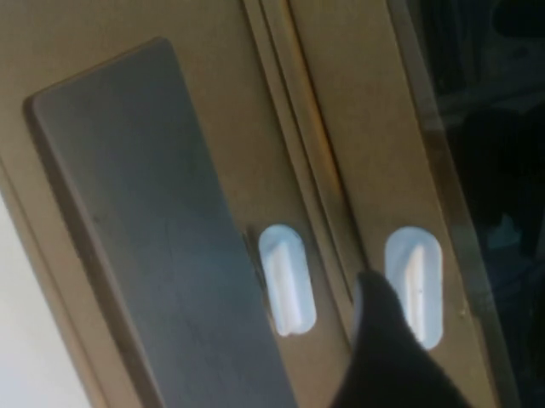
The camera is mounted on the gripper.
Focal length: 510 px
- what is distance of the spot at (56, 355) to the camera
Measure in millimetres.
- 241 millimetres
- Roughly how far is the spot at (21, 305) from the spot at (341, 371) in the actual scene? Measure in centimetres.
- 22.2 centimetres
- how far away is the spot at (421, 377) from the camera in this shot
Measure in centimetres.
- 4.5 centimetres
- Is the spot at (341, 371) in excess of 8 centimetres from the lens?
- Nope
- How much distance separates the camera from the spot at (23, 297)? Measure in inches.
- 9.2 inches
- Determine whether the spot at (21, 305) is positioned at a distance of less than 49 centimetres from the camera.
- Yep
